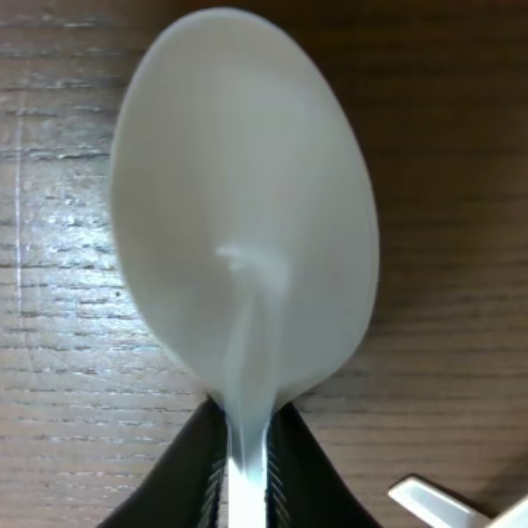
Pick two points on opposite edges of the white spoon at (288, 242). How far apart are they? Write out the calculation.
Physical size ≈ 4.3 cm
Edge pixels: (138, 307), (372, 206)
Size in the image = √((372 − 138)² + (307 − 206)²) = 255 px
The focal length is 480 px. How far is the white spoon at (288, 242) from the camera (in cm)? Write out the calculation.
Distance from the camera = focal length × physical size / size in the image = 480 × 4.3 / 255 = 8.1 cm
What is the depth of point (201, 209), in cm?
7.5
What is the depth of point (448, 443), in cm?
10.2
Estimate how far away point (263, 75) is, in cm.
6.5
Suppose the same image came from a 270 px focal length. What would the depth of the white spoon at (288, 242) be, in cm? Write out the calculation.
Distance from the camera = focal length × physical size / size in the image = 270 × 4.3 / 255 = 4.6 cm
